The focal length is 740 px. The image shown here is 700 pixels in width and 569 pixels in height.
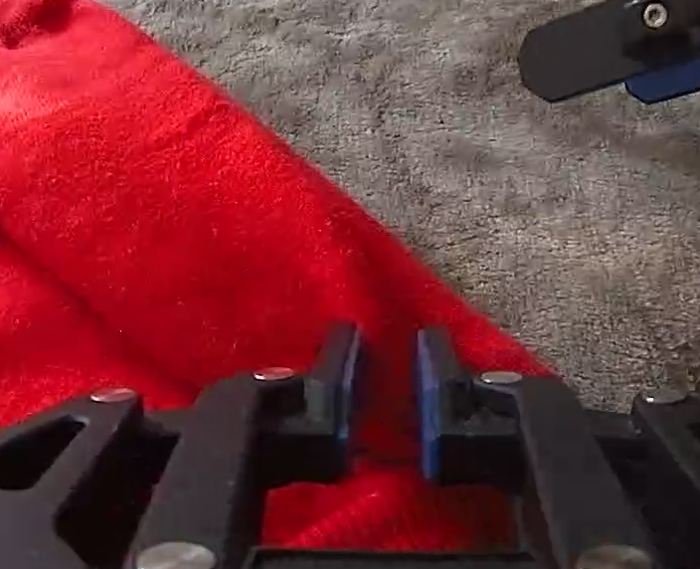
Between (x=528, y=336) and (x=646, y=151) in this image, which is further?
(x=646, y=151)

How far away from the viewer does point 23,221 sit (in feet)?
0.63

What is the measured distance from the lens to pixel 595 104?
0.22m

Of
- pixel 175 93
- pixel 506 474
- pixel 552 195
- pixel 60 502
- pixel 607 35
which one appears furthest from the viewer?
pixel 175 93

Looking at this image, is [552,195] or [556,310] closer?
[556,310]

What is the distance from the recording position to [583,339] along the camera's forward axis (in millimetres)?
165

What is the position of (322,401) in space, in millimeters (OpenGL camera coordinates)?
(-4, -17, -104)

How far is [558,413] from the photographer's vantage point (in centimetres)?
9.1

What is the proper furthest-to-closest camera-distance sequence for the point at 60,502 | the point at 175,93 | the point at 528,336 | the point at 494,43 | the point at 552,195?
the point at 494,43 → the point at 175,93 → the point at 552,195 → the point at 528,336 → the point at 60,502

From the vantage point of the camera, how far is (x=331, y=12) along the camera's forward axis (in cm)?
27.9

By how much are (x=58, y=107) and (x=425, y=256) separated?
12.6 centimetres

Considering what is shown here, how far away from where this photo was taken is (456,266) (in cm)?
18.4

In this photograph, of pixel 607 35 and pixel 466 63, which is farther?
pixel 466 63

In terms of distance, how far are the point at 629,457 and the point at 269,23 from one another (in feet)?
0.79

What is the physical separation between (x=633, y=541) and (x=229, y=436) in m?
0.05

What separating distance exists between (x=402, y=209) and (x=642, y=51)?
3.34 inches

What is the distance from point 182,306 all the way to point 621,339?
10.2 centimetres

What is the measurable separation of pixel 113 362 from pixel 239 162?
6.1 cm

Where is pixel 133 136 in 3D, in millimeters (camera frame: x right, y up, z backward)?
(-63, 41, -205)

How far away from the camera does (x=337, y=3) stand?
0.28 meters

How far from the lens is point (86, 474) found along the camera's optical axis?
0.08 metres

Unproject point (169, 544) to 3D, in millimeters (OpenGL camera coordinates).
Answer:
(-17, -25, -66)

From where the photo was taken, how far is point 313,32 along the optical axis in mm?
271
